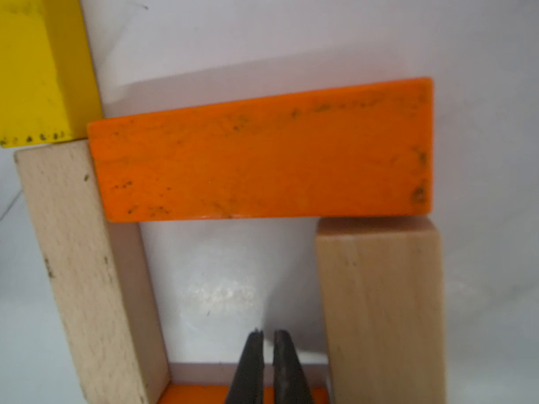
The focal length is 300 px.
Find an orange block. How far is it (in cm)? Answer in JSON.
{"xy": [321, 151], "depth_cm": 7.1}
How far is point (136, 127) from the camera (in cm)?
8.1
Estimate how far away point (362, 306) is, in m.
0.077
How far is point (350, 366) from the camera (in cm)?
8.1
